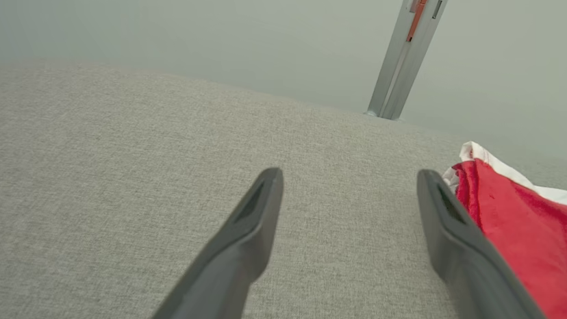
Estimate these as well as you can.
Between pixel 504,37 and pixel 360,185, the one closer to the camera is pixel 360,185.
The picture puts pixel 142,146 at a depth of 297 millimeters.
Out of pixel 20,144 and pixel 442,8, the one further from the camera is pixel 442,8.
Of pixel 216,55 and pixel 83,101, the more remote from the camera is pixel 216,55.
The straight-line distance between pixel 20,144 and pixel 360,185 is 270 millimeters.
